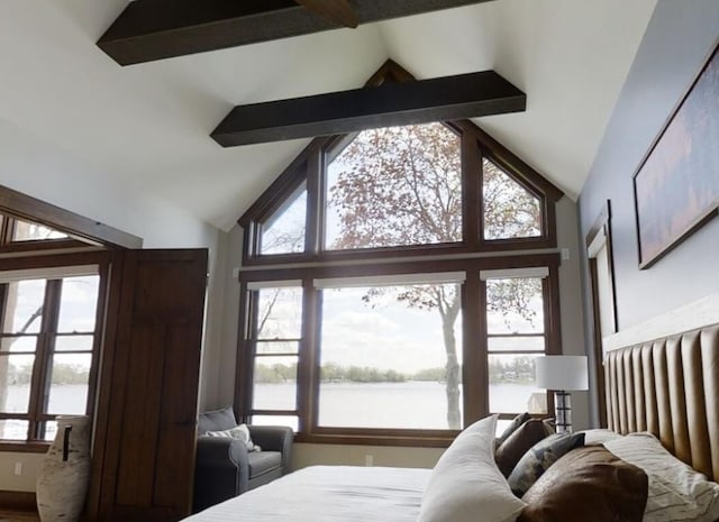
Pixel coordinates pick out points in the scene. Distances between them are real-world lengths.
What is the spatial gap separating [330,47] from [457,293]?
2579 mm

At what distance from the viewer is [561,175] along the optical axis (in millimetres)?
5062

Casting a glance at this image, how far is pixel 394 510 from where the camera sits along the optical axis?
7.39 ft

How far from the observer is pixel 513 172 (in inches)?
220

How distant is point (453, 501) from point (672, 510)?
574mm

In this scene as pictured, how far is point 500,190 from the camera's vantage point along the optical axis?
5617mm

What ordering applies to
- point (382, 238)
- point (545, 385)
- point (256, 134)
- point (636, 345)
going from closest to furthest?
point (636, 345)
point (545, 385)
point (256, 134)
point (382, 238)

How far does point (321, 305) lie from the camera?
5.93 metres

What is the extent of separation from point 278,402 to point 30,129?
3366 millimetres

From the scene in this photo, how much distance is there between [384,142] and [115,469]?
13.0ft

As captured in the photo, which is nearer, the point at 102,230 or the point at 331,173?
the point at 102,230

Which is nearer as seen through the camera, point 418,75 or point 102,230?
point 102,230

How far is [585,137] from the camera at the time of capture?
13.5ft

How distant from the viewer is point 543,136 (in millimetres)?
4707

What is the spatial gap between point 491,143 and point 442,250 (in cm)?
117

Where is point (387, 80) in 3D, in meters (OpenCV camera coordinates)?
(0.29, -1.92, 6.04)

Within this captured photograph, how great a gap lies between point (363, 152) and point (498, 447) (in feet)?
13.1

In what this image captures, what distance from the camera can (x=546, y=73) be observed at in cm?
383

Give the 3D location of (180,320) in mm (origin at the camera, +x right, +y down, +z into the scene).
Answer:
(-1462, 486, 4641)

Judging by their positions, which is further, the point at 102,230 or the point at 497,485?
the point at 102,230

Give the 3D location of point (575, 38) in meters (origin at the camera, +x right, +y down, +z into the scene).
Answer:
(1.24, -1.28, 3.26)

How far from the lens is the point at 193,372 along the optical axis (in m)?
4.50

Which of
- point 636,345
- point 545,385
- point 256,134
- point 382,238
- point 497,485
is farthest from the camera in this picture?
point 382,238
